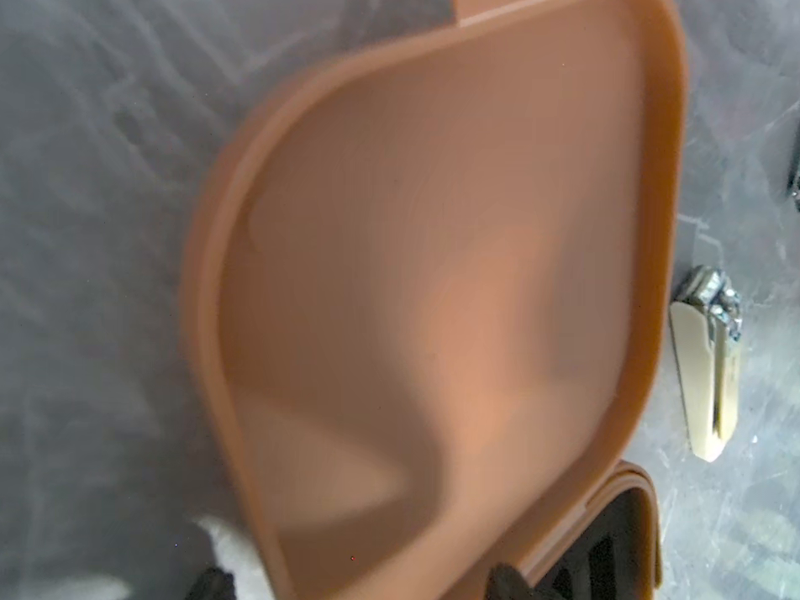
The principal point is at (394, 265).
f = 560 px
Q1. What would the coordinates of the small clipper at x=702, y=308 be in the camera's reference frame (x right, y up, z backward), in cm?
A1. (10.5, -1.0, -17.7)

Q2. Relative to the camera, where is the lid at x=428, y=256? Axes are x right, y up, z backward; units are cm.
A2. (1.0, 0.3, -10.5)

